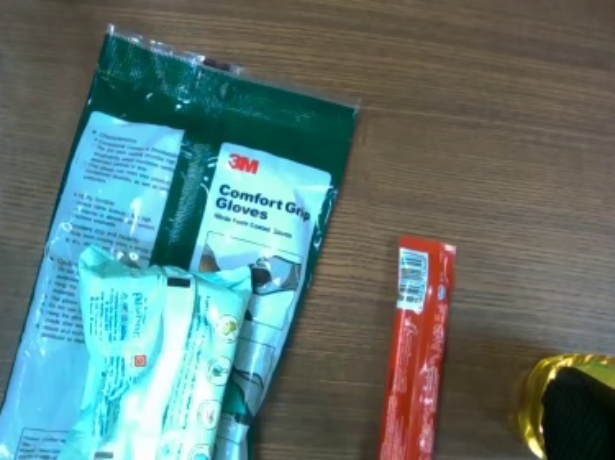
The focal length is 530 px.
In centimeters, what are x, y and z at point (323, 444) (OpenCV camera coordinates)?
(0.8, 11.2, 28.3)

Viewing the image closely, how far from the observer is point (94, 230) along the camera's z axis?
10.05 inches

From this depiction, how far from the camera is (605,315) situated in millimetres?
320

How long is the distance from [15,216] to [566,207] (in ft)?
1.00

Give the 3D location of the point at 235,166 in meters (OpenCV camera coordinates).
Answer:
(-0.037, -0.033, 0.269)

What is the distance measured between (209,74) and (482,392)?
22.9 cm

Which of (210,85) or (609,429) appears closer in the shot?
(609,429)

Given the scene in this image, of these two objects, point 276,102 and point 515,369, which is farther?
point 515,369

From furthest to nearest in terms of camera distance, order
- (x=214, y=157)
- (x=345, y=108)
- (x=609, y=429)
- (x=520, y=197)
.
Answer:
(x=520, y=197), (x=345, y=108), (x=214, y=157), (x=609, y=429)

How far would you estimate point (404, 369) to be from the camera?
0.28m

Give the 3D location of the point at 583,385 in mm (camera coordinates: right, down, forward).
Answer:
(45, 25, 91)

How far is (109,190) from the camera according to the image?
0.26m

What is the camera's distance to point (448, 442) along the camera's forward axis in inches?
11.65

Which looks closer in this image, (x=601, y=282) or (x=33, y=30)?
(x=33, y=30)

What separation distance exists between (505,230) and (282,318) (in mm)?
140

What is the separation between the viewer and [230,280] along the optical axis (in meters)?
0.26

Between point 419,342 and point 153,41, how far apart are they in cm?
21.5

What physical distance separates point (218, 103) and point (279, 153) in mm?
42

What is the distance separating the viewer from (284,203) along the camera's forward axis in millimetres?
273

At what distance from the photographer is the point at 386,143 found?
30.3cm

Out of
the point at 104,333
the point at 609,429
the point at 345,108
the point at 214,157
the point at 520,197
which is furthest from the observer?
the point at 520,197

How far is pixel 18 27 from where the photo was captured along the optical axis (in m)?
0.27

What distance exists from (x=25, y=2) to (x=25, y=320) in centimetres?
16.9
